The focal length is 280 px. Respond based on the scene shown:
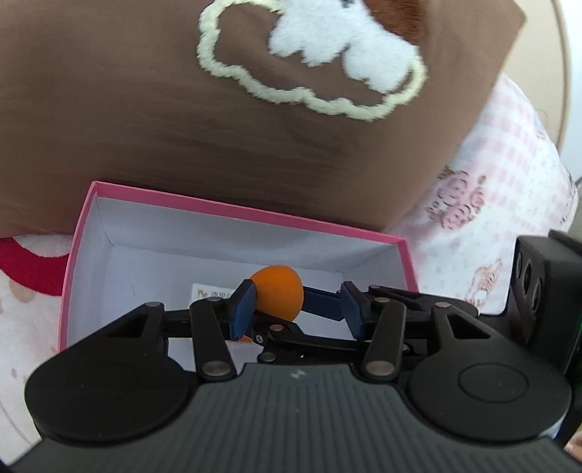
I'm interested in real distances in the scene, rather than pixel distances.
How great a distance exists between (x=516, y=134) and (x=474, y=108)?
0.106 m

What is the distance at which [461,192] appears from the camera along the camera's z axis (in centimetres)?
26.7

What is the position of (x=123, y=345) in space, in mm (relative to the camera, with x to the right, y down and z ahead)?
(-48, 32, 65)

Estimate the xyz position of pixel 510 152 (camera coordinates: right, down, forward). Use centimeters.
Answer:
(25.6, -9.5, 24.0)

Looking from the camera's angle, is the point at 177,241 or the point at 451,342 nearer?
the point at 451,342

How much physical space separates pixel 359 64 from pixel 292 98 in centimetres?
4.8

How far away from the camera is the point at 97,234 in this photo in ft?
0.579

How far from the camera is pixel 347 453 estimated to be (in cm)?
3.9

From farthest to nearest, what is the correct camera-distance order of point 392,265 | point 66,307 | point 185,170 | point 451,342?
point 392,265 → point 185,170 → point 66,307 → point 451,342

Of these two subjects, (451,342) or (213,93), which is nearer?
(451,342)

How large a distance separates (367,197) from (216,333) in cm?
18.1

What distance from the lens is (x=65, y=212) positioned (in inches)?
6.95

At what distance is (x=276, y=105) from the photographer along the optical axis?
0.160m

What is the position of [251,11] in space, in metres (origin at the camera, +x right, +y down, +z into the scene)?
(-0.023, -0.125, 0.118)

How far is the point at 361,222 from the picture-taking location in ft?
0.831

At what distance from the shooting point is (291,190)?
0.672 feet

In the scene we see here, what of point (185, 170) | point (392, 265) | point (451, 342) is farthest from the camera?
point (392, 265)

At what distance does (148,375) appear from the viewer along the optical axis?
0.056 meters

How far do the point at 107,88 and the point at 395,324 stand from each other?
0.193m

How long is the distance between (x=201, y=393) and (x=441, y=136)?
0.790 ft

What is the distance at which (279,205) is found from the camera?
21.3 centimetres

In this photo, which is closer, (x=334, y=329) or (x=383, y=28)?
(x=383, y=28)

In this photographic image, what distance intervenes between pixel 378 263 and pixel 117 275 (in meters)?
0.262
